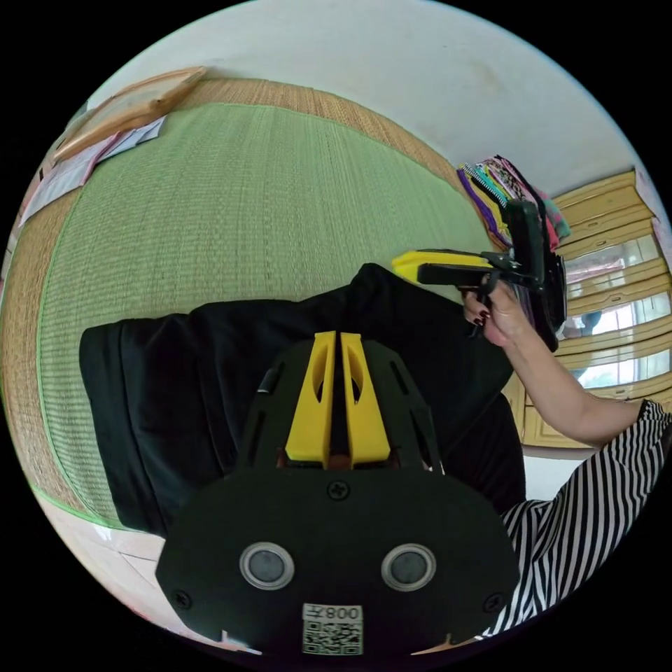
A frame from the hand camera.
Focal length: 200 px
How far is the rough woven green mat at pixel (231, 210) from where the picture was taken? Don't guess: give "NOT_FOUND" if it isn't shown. approx. 23.3 centimeters
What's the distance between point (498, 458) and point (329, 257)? approx. 61.2 centimeters
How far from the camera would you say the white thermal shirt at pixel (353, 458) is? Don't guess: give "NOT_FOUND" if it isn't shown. NOT_FOUND
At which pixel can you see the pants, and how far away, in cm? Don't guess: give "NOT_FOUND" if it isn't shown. (210, 378), 18.0 centimeters
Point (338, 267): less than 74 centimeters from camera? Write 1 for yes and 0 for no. 1
